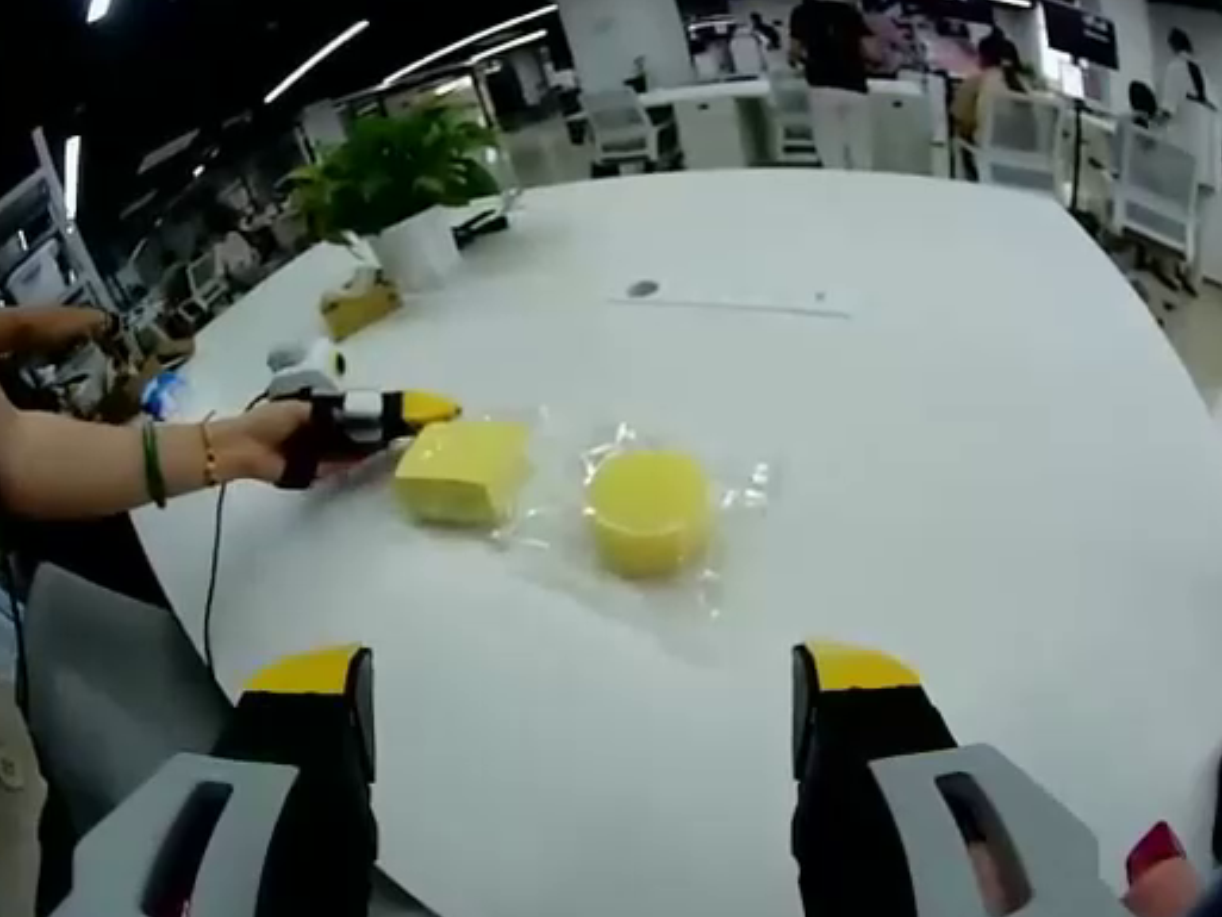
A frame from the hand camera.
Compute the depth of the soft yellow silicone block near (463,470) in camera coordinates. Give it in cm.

Roughly 36.0 cm

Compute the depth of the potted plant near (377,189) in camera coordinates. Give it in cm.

Roughly 67.4 cm

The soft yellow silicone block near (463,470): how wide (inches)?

Roughly 4.0 in

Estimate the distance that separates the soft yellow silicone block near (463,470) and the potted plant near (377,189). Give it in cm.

Roughly 56.2 cm

